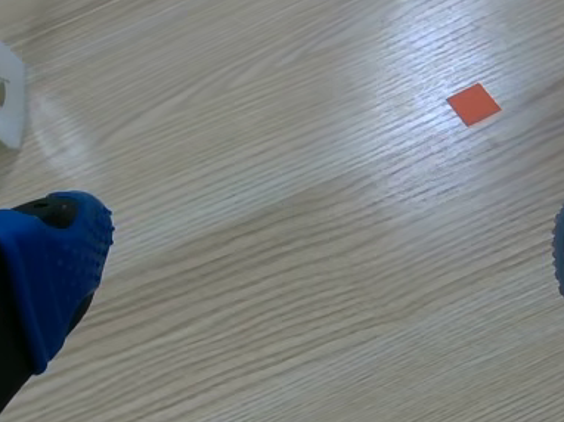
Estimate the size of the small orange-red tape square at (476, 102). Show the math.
True size ≈ 2.0 cm
Edge pixels: (456, 113), (490, 95)
Apparent size = √((490 - 456)² + (113 - 95)²) = 38 px
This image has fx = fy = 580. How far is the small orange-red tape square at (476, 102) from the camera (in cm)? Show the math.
Depth = focal length · true size / apparent size = 580 · 2.0 / 38 = 30.5 cm
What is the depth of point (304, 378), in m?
0.273
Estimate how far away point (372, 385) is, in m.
0.267
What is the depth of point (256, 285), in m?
0.293
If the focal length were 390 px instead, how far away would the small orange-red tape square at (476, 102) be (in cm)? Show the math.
Depth = focal length · true size / apparent size = 390 · 2.0 / 38 = 20.5 cm
